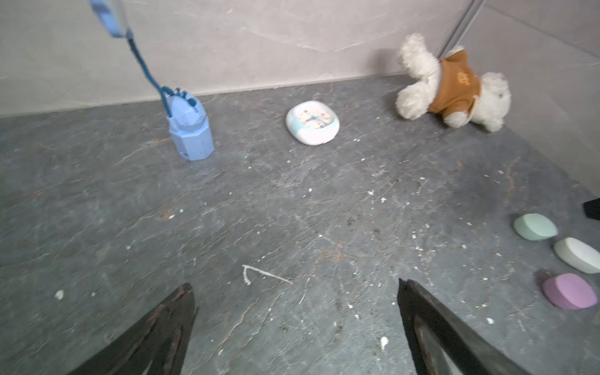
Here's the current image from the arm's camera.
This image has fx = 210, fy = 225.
closer to camera (the spot at pixel (391, 118) vs the spot at pixel (54, 142)) ... The spot at pixel (54, 142).
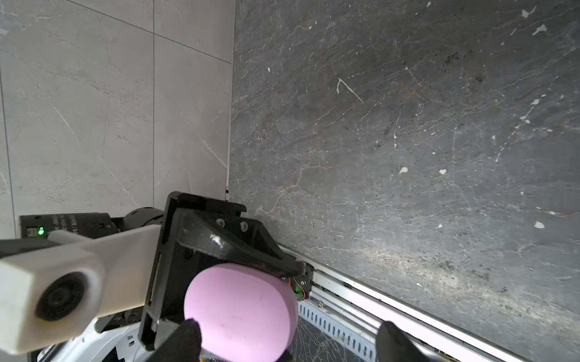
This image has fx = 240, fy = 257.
closer to camera (the spot at pixel (576, 210) vs the spot at pixel (189, 130)) ... The spot at pixel (576, 210).
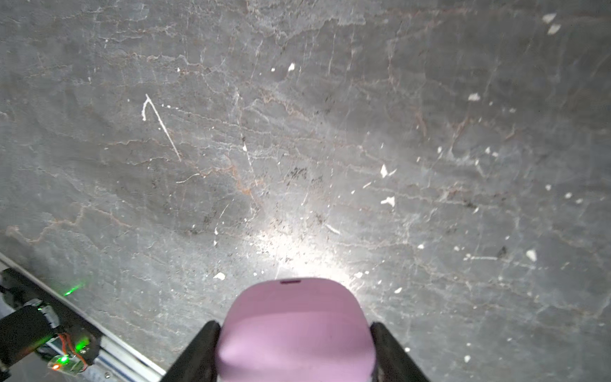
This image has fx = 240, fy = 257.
closer to camera (the spot at pixel (287, 88) vs the spot at pixel (240, 352)) ... The spot at pixel (240, 352).
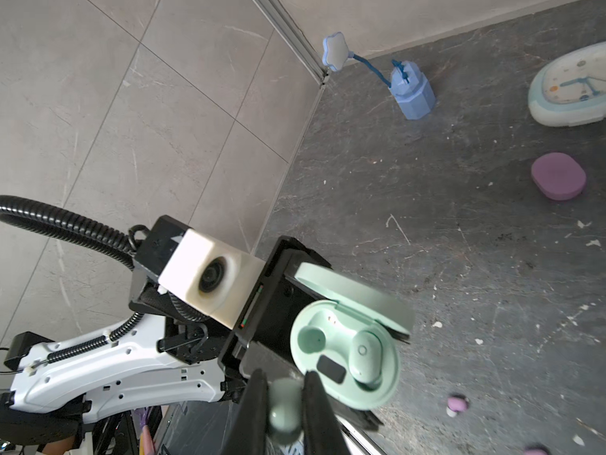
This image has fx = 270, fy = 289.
closer to camera (the spot at pixel (538, 435) vs the spot at pixel (414, 299)) ... The spot at pixel (538, 435).
